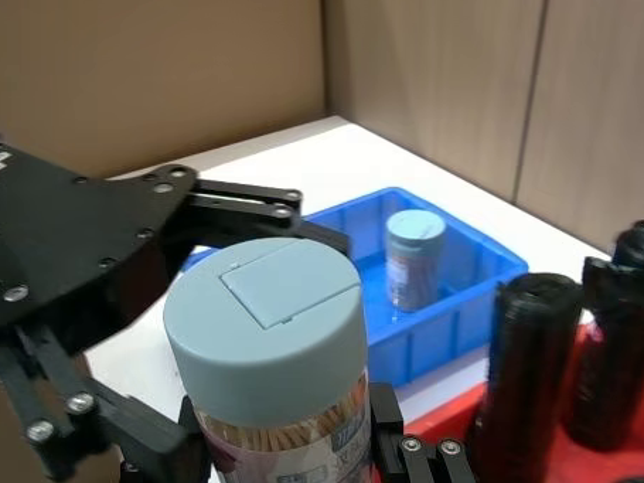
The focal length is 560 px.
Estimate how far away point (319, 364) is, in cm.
11.9
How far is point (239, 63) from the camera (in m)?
0.819
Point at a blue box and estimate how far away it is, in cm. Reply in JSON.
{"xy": [412, 343], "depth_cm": 41.3}
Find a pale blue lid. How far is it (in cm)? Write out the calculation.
Location: (265, 317)
Edge pixels: (171, 343), (362, 322)
Apparent size = sqrt((362 - 171)^2 + (343 - 322)^2) = 192 px
True size ≈ 4.3 cm
Depth = focal length * true size / apparent size = 560 * 4.3 / 192 = 12.5 cm
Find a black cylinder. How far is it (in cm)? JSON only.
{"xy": [538, 308], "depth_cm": 26.2}
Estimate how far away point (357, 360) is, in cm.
12.9
